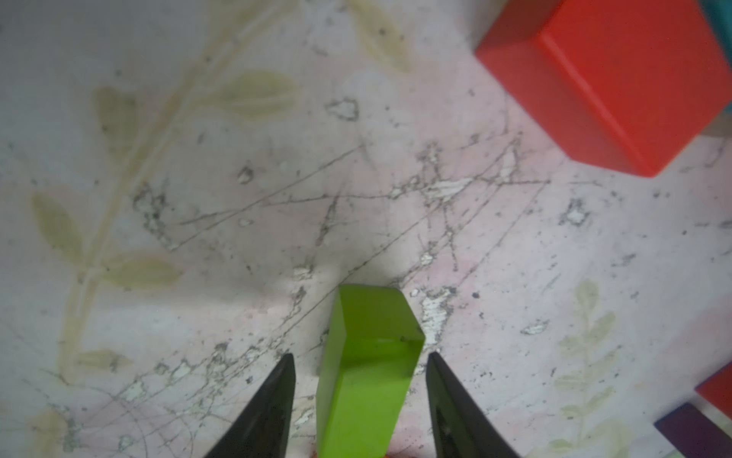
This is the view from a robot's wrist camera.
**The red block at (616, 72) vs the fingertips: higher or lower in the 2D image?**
higher

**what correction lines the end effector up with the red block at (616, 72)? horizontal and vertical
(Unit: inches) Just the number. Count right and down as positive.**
2.5, -3.6

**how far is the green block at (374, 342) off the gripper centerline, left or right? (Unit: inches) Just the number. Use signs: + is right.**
0.2

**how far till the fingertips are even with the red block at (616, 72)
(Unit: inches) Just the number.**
0.4

